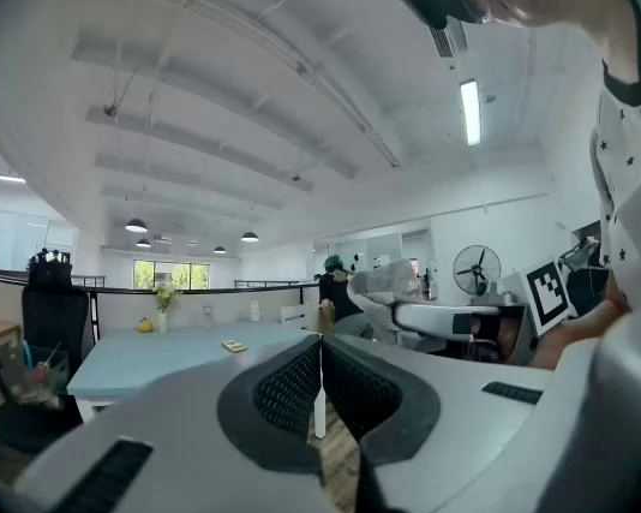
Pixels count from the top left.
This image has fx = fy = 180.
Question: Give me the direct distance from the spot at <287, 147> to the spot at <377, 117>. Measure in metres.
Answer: 1.863

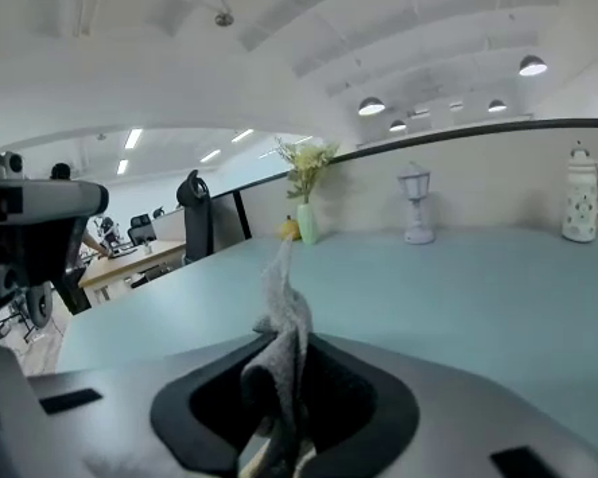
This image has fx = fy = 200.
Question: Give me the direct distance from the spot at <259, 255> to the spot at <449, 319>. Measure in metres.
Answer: 0.526

